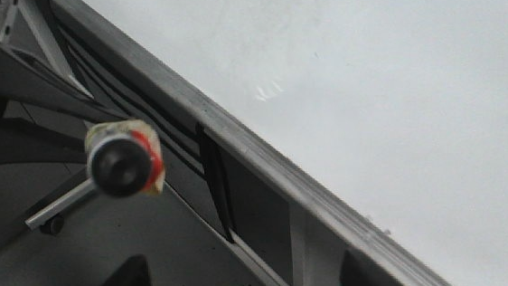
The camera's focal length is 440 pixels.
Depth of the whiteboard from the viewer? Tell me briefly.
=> About 261 millimeters.
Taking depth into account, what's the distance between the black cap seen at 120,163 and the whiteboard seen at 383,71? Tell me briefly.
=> Close to 177 millimeters.
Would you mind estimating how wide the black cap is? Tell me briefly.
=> About 19 millimeters across.
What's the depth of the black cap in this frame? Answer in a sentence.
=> It's 145 millimeters away.
